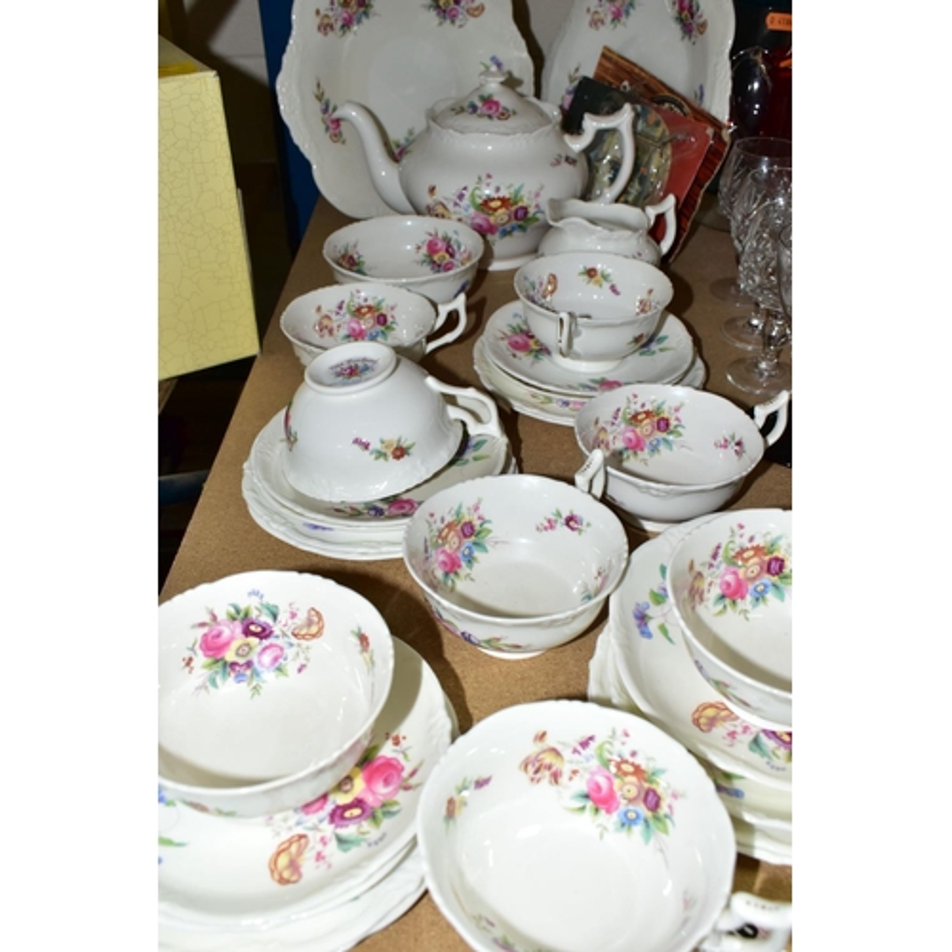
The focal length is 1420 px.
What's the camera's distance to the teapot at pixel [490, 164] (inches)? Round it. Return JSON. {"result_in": 39}
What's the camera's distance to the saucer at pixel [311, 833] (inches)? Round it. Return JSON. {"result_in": 24}
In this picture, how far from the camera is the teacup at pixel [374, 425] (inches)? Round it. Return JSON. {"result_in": 30}
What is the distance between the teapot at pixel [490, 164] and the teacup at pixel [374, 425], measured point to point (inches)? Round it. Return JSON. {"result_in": 12}
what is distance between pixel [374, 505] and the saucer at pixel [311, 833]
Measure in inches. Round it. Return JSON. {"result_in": 9}
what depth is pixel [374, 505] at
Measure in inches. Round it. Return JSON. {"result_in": 30}
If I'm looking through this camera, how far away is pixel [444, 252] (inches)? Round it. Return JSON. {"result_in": 39}
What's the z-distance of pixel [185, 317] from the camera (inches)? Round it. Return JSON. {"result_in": 36}
